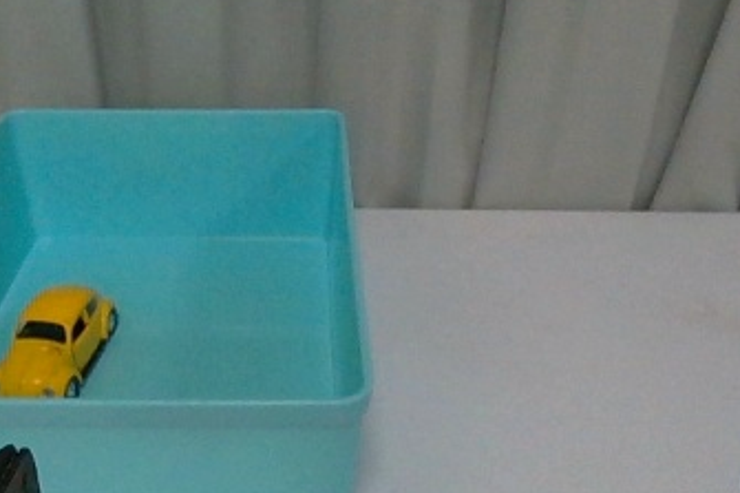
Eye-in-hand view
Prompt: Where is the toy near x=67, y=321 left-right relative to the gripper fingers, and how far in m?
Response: 0.137 m left.

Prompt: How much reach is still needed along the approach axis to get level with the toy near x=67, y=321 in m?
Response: Roughly 0.331 m.

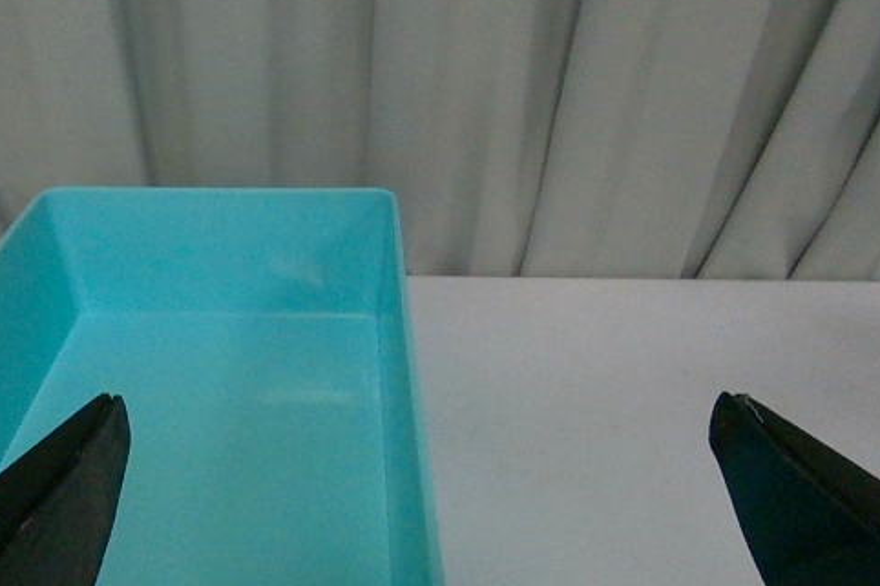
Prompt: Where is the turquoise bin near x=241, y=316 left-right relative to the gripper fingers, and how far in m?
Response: 0.083 m left.

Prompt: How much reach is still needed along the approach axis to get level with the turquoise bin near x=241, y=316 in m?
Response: Roughly 0.358 m.

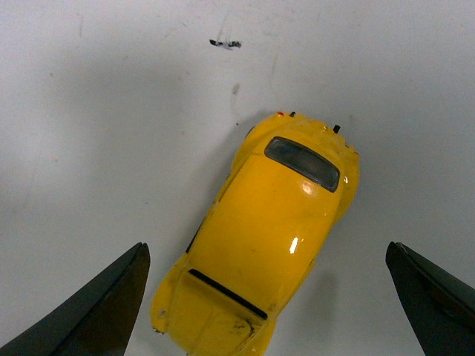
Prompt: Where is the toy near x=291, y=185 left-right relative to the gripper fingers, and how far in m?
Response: 0.007 m right.

